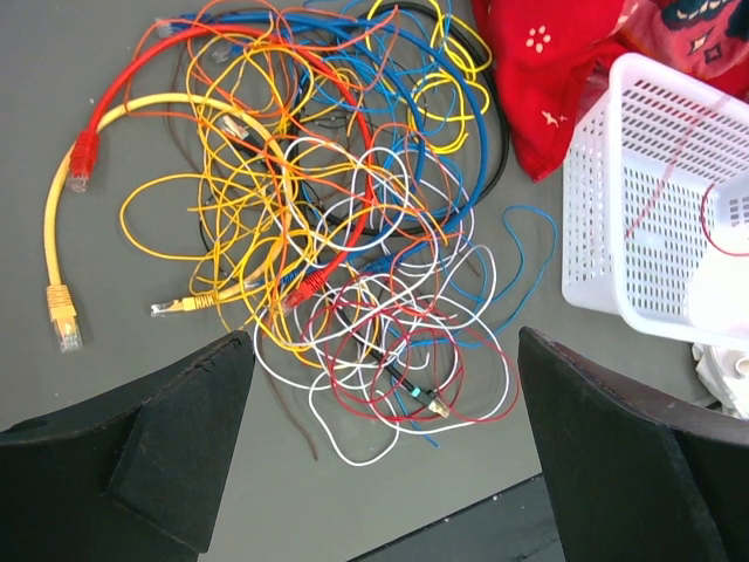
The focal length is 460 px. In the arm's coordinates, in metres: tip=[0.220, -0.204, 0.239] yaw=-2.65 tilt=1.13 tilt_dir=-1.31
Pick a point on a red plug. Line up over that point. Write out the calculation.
Red plug: at (84, 152)
Going straight down, the gripper lands at: (258, 361)
Error right in the picture: about -0.126 m
Error up in the picture: about 0.133 m
Picture right, in the arm's axes = (cos(yaw), sin(yaw)) = (cos(-2.65), sin(-2.65)) = (-0.882, -0.472)
Picture up, in the arm's axes = (-sin(yaw), cos(yaw)) = (0.472, -0.882)
Move = error right * picture right + error up * picture up = -0.126 * (-0.882, -0.472) + 0.133 * (0.472, -0.882) = (0.174, -0.058) m
New position = tip + move = (0.220, -0.204) + (0.174, -0.058) = (0.394, -0.262) m
Distance to move = sqrt(0.174^2 + (-0.058)^2) = 0.183 m
Already lined up (within 0.02 m)? 0.183 >= 0.02, so no
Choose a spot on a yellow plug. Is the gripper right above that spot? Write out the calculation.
Yellow plug: at (59, 295)
Going straight down, the gripper lands at: (258, 361)
Error right in the picture: about -0.131 m
Error up in the picture: about 0.039 m
Picture right, in the arm's axes = (cos(yaw), sin(yaw)) = (cos(-2.65), sin(-2.65)) = (-0.882, -0.472)
Picture up, in the arm's axes = (-sin(yaw), cos(yaw)) = (0.472, -0.882)
Move = error right * picture right + error up * picture up = -0.131 * (-0.882, -0.472) + 0.039 * (0.472, -0.882) = (0.134, 0.027) m
New position = tip + move = (0.220, -0.204) + (0.134, 0.027) = (0.354, -0.177) m
Distance to move = sqrt(0.134^2 + 0.027^2) = 0.137 m
Lined up (within 0.02 m)? 0.137 >= 0.02, so no
